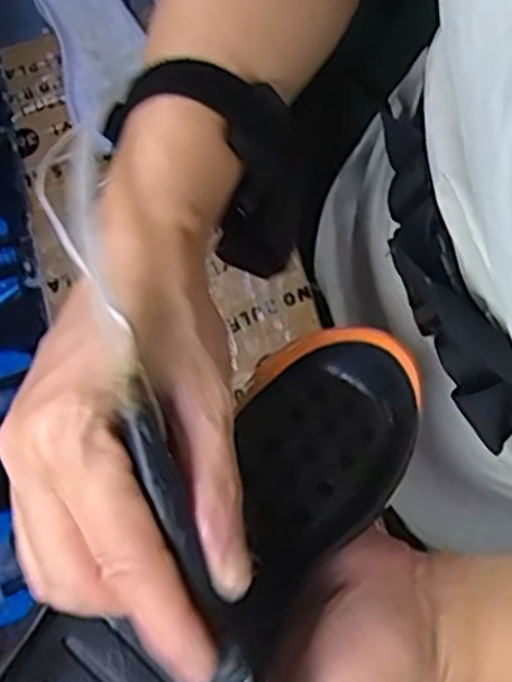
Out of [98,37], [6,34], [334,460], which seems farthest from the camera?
[6,34]

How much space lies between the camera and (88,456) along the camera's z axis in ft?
0.80

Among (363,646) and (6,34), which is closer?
(363,646)

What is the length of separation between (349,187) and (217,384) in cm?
32.0

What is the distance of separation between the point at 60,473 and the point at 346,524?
5.63 inches

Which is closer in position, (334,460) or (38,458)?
(38,458)

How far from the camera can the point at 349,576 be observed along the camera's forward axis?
355 millimetres

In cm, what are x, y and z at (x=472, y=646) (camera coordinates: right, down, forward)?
(8.9, 12.4, 33.9)

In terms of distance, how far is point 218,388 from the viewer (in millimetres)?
274

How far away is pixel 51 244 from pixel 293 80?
1.464 ft

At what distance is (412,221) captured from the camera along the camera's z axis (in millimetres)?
371

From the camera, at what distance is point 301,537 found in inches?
13.56

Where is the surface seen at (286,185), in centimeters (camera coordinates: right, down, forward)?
(1.5, -7.3, 36.5)

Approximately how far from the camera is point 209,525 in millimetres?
263

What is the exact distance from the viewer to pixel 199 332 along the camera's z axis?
0.905 ft

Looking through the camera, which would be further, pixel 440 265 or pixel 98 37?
pixel 98 37

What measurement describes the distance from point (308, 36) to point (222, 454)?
0.683ft

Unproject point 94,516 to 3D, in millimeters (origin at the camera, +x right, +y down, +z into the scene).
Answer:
(-48, 52, 247)

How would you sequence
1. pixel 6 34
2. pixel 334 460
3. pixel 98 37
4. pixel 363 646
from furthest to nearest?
pixel 6 34 → pixel 98 37 → pixel 334 460 → pixel 363 646

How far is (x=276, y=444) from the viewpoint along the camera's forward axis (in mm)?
365

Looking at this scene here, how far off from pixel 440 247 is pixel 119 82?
0.51 m

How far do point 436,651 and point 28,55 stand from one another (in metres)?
0.73

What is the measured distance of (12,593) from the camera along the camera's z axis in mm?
746
